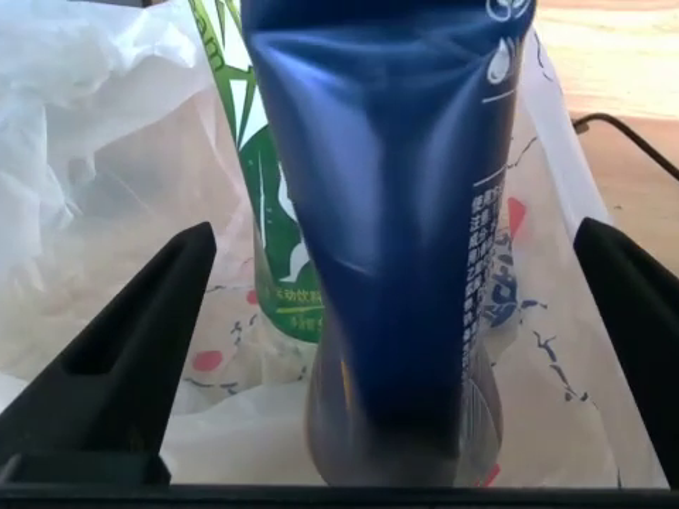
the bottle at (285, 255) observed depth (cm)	16
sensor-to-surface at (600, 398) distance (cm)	16
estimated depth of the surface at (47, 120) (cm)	17
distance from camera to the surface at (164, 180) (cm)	23
